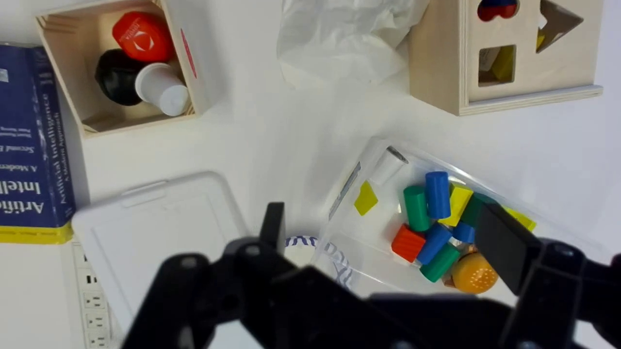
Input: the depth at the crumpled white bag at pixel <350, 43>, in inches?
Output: Roughly 15.3 inches.
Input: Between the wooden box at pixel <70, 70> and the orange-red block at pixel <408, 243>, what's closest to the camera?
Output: The wooden box, by the look of it.
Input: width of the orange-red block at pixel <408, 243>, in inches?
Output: 1.6 inches or so.
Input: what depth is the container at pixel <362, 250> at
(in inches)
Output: 21.3 inches, roughly.
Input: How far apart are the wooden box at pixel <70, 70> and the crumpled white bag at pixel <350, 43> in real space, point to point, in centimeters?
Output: Best guess: 30.6 centimeters.
